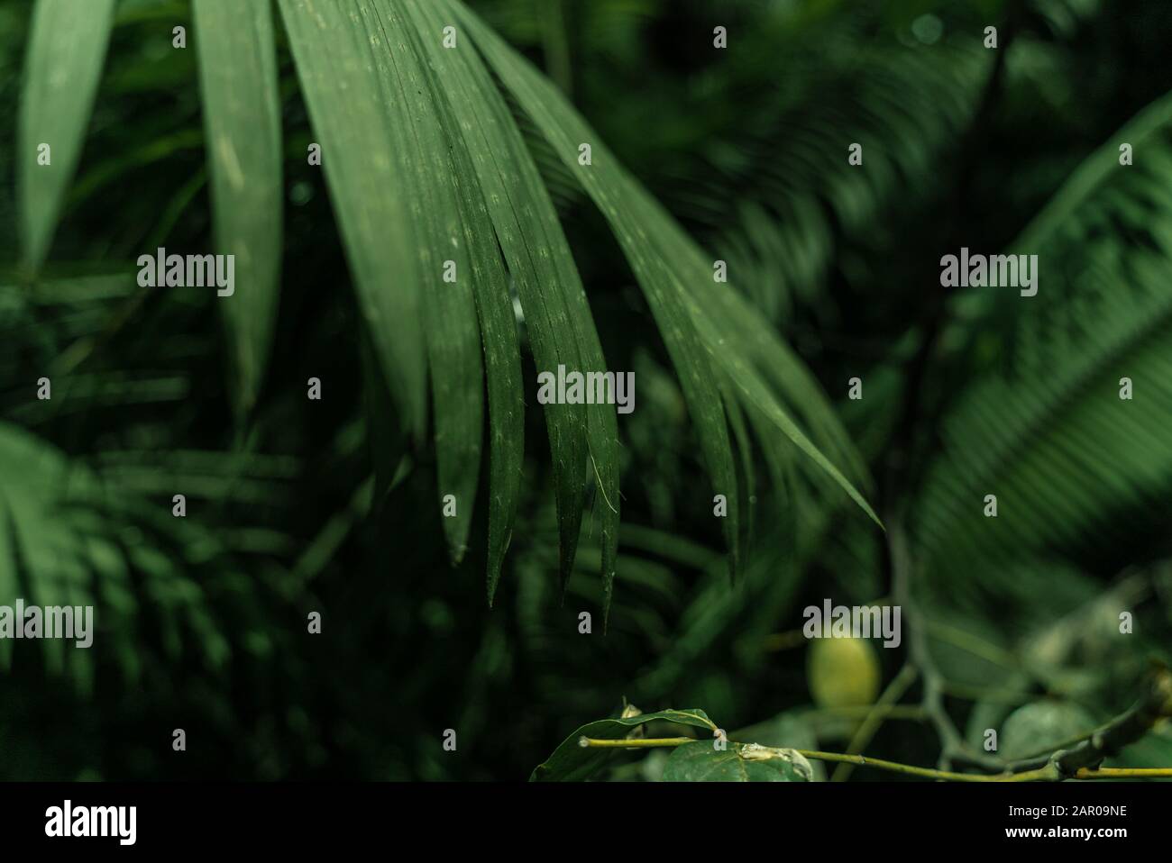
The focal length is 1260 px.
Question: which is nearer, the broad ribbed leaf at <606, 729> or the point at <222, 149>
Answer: the point at <222, 149>

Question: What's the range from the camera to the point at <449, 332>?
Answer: 439 mm

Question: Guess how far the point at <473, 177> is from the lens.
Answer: 499 mm

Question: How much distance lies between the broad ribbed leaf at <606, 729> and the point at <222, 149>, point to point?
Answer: 315 mm

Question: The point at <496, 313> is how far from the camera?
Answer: 472 mm

